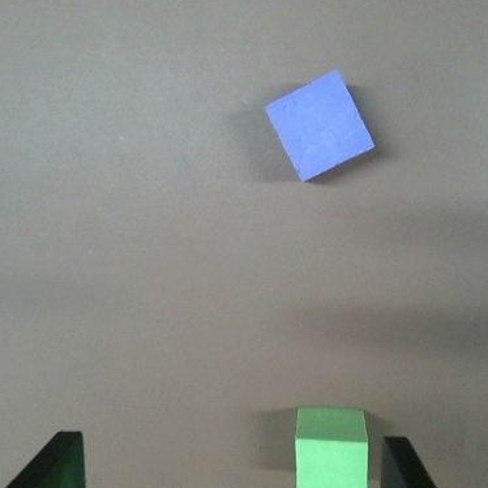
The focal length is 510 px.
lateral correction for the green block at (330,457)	right by 6.5 cm
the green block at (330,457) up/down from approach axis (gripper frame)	down by 11.5 cm
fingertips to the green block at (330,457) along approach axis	24.8 cm
